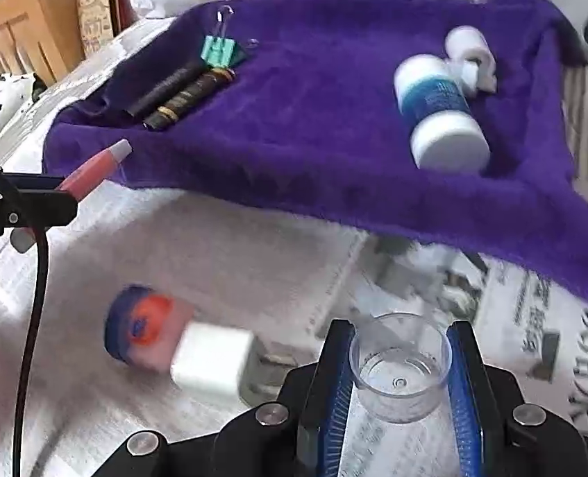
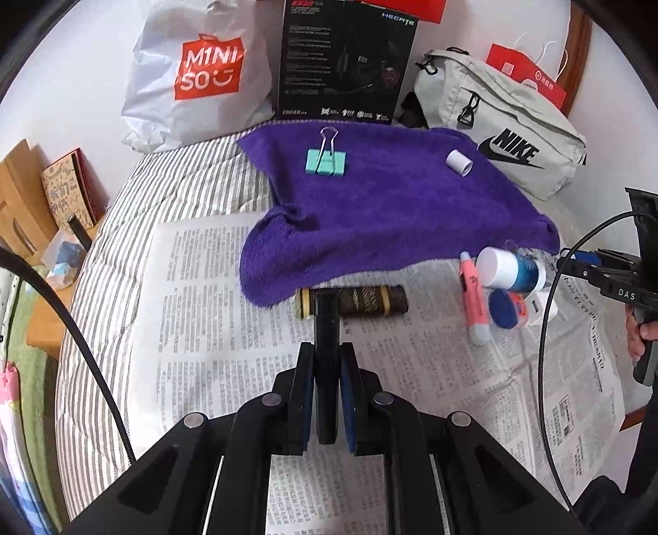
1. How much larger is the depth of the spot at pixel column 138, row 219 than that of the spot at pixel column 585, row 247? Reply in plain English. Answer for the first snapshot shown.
Around 11.4cm deeper.
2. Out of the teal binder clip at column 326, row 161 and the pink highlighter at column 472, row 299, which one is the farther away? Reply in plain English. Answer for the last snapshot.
It would be the teal binder clip.
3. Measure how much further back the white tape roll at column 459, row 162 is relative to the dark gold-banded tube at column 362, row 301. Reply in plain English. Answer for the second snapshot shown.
About 12.3cm.
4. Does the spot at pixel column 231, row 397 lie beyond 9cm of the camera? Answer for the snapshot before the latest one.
Yes.
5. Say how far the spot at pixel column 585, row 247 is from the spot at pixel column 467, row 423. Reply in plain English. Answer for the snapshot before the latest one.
I get 10.5cm.
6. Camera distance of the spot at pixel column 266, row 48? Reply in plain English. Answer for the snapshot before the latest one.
34.9cm.
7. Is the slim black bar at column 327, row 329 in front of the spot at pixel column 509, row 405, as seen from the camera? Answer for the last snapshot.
Yes.
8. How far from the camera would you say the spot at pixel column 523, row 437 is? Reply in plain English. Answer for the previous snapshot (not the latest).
Depth: 6.4cm.
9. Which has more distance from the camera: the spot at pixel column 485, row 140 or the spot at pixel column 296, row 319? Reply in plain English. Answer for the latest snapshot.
The spot at pixel column 485, row 140, I'd say.
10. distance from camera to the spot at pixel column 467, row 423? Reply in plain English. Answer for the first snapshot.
It's about 7.5cm away.
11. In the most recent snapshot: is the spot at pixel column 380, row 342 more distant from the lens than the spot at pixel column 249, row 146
No.
